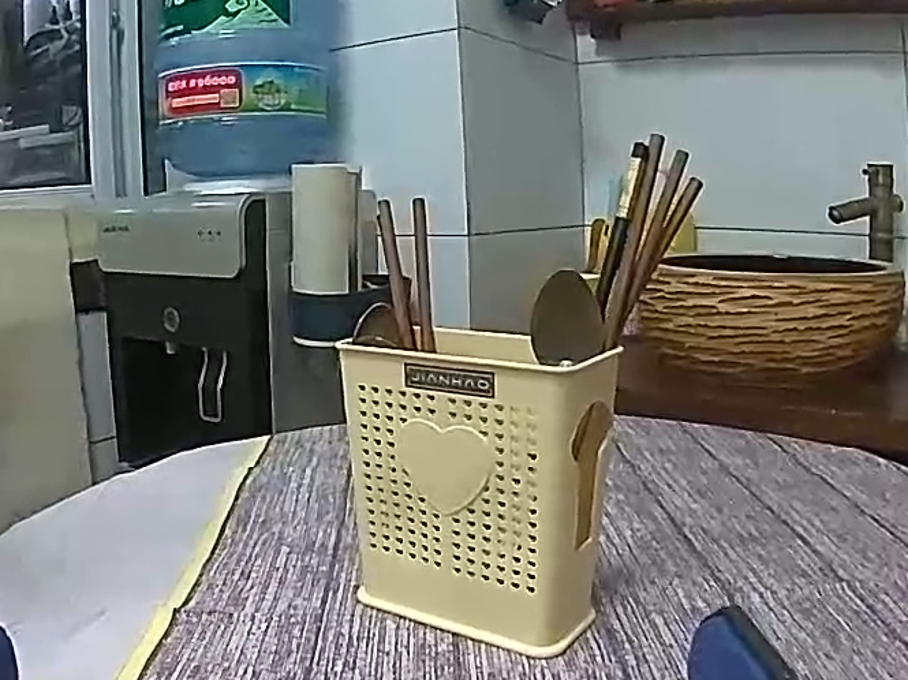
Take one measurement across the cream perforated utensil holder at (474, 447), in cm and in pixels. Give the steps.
True size ≈ 16.8 cm
Edge pixels: (450, 629), (480, 331)
Apparent size = √((480 - 450)² + (629 - 331)²) = 300 px
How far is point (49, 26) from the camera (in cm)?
122.8
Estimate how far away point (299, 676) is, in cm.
40.5
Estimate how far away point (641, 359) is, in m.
1.133
